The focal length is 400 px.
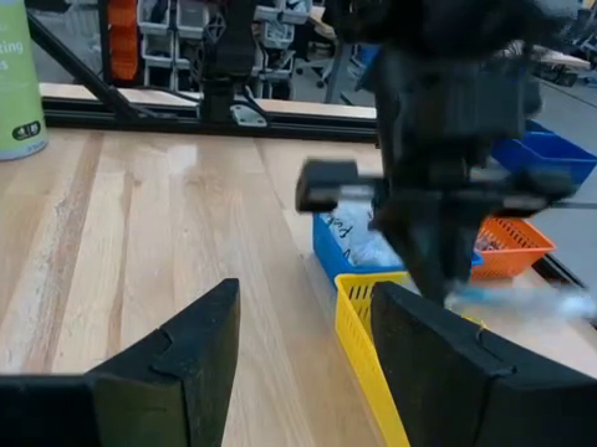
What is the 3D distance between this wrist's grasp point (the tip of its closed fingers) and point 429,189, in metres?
0.179

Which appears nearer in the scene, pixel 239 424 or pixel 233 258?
pixel 239 424

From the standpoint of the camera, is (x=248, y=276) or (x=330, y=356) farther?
(x=248, y=276)

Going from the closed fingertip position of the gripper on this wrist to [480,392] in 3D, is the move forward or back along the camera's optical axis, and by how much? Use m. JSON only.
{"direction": "back", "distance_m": 0.048}

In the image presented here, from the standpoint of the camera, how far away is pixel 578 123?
14.160 ft

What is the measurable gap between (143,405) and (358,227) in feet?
1.220

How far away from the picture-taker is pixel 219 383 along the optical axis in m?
0.079

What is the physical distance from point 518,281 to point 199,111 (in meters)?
0.513

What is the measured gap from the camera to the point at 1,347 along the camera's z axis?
29.0 cm

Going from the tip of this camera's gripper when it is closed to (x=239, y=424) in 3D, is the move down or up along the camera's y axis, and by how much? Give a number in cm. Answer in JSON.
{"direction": "down", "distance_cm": 12.7}

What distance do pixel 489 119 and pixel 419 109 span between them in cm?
5.2

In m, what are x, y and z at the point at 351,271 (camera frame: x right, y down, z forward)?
(0.048, 0.044, 0.380)

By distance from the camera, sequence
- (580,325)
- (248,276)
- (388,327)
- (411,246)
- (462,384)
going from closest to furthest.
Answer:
1. (462,384)
2. (388,327)
3. (411,246)
4. (248,276)
5. (580,325)

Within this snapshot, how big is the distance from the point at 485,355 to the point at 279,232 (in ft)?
1.372

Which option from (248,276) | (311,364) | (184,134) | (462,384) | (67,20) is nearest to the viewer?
(462,384)

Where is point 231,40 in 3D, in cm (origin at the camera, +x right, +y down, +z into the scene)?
(-9.3, -25.4, 55.2)

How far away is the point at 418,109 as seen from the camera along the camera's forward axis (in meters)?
0.271

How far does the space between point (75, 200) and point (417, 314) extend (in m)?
0.467

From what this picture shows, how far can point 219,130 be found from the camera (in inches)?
25.71

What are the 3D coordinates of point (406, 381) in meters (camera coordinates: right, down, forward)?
(0.022, 0.033, 0.086)

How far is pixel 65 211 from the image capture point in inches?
16.94

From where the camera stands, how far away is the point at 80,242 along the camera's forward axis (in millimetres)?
397

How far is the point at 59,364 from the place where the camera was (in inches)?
11.44

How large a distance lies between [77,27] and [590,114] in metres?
5.094

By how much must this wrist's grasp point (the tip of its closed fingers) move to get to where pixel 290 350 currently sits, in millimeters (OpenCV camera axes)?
(-9, 92, 240)

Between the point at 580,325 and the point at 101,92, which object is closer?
the point at 580,325

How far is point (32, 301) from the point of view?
0.329m
